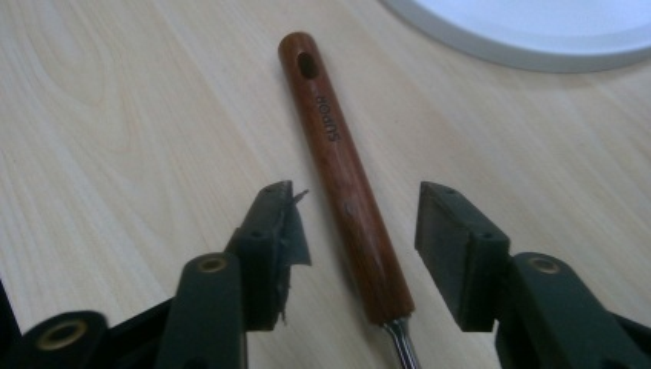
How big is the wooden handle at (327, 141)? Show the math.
Real span ≈ 12.3 cm
Edges: (288, 36), (393, 318)
Span in pixels = √((393 - 288)² + (318 - 36)²) = 301 px
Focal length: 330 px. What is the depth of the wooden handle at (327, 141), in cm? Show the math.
Depth = focal length × real span / span in pixels = 330 × 12.3 / 301 = 13.5 cm
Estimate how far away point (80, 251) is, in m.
0.136
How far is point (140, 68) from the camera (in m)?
0.159
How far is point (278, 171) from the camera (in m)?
0.145
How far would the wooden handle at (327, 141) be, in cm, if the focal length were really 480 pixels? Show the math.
Depth = focal length × real span / span in pixels = 480 × 12.3 / 301 = 19.6 cm
